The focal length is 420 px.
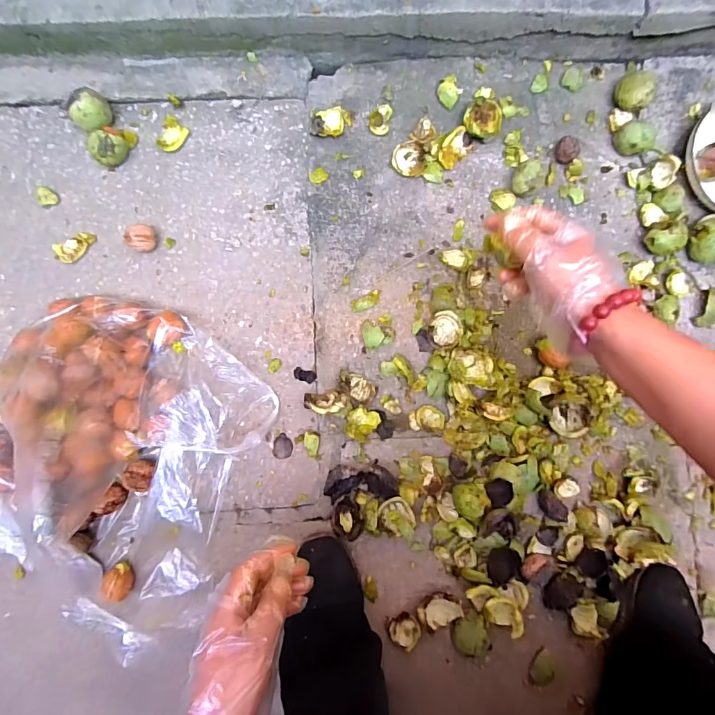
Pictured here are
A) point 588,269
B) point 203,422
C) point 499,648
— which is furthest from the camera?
point 499,648

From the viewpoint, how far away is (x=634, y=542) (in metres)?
0.551

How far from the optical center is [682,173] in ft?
1.932

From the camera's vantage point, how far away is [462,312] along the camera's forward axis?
1.864ft

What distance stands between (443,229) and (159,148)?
400mm

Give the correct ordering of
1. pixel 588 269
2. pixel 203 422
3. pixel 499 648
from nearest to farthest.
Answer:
pixel 588 269
pixel 203 422
pixel 499 648

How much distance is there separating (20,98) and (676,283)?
927 millimetres

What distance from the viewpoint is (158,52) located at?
0.552 m

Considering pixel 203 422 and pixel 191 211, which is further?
pixel 191 211

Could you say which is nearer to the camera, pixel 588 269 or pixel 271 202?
pixel 588 269

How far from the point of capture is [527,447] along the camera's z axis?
0.559 meters

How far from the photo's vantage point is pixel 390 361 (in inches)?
21.96

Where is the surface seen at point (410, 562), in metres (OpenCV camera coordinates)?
(0.070, 0.266, 0.544)

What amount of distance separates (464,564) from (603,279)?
40.3 centimetres

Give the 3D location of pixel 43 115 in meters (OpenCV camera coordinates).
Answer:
(-0.419, -0.323, 0.558)

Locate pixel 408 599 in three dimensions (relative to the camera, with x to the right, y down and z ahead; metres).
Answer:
(0.066, 0.312, 0.539)

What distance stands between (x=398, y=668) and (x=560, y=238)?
53.4 centimetres

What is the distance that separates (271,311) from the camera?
1.811ft

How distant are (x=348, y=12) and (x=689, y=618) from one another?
85.4 cm

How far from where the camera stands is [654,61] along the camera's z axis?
595mm

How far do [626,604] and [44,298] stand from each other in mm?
857

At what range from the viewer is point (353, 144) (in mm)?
577
